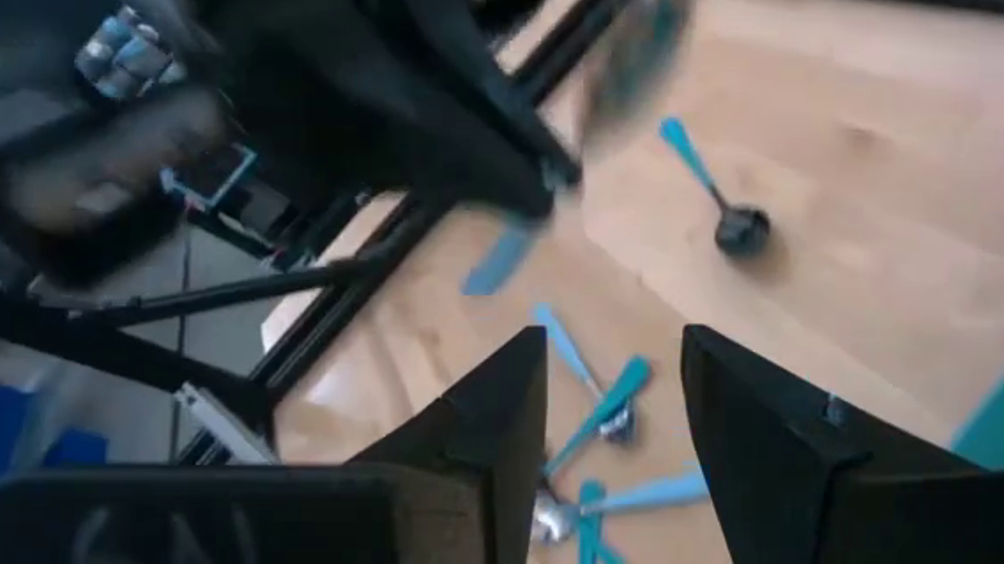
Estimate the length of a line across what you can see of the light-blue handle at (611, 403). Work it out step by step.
Actual size ~ 9.8 cm
Endpoints: (563, 464), (646, 361)
Apparent size = sqrt((646 - 563)**2 + (464 - 361)**2) = 132 px
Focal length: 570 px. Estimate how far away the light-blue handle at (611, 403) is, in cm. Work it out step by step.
Distance = focal length * actual size / apparent size = 570 * 9.8 / 132 = 42.3 cm
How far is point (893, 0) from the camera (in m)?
0.46
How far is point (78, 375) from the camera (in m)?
3.81
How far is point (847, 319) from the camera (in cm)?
35.3
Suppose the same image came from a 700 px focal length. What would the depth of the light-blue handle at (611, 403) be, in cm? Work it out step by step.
Distance = focal length * actual size / apparent size = 700 * 9.8 / 132 = 52.0 cm
